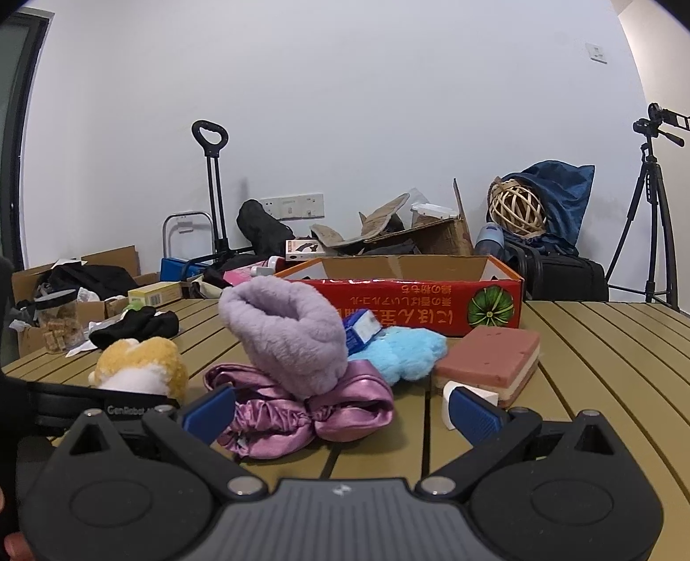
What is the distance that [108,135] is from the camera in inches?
52.13

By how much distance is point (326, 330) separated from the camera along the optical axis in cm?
17.8

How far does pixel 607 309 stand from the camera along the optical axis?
44.5cm

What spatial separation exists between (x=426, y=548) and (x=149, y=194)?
1689 millimetres

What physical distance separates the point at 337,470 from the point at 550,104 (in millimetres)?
1341

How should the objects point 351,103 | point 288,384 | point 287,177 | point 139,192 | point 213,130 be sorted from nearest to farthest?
point 288,384
point 213,130
point 351,103
point 287,177
point 139,192

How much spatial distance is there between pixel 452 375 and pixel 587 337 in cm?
25.3

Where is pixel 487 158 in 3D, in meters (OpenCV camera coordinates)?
(0.501, -0.441, 1.035)

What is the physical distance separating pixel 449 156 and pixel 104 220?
5.631ft

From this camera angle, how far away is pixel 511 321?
0.364 m

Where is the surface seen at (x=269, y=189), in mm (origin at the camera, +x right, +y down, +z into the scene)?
(-294, -360, 1235)

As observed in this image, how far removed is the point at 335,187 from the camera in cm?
118.1

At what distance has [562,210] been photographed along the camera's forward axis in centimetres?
80.1

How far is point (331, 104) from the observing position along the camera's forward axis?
1119 mm

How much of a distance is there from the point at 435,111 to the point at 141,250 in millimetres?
1459

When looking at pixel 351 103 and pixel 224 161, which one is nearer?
pixel 351 103

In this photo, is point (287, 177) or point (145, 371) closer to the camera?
point (145, 371)

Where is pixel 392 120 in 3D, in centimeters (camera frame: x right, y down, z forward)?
(17.2, -58.2, 108.6)

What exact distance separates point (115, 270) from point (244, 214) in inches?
24.29

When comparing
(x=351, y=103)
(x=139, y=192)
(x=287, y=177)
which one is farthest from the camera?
(x=139, y=192)

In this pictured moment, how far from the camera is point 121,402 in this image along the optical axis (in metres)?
0.141

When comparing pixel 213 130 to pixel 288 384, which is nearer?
pixel 288 384

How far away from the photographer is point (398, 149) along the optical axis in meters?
1.103
